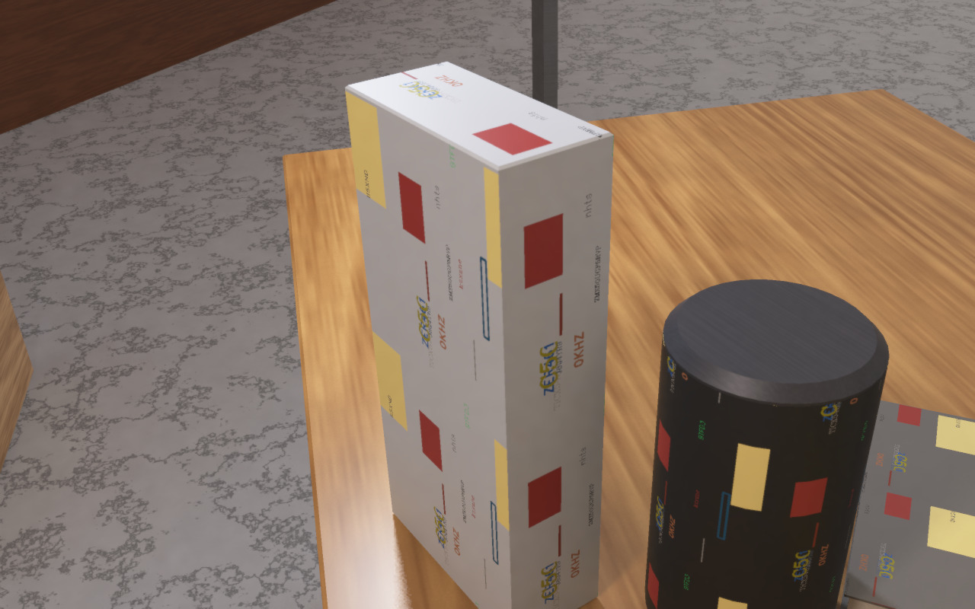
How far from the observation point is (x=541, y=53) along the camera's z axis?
8.623ft

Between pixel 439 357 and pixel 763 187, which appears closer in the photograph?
pixel 439 357

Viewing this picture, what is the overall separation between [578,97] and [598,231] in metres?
2.846

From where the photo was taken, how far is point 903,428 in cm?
41.8

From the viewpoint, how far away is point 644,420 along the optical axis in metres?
0.455

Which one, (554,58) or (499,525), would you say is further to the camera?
(554,58)

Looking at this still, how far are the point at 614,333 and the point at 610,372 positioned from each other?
36mm

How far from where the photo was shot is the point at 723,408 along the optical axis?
27.9 centimetres

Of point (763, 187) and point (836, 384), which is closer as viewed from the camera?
point (836, 384)

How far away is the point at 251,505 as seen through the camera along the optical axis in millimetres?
1515

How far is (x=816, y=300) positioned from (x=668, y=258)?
0.280m

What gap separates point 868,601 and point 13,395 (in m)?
1.675

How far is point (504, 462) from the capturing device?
305mm

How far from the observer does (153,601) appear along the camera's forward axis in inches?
53.46

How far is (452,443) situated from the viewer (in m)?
0.334

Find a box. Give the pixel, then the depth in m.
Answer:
[488,326], 0.285 m

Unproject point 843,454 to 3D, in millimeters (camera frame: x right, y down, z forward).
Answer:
(103, 43, 284)

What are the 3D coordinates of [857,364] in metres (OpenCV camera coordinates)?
(0.105, 0.017, 0.278)
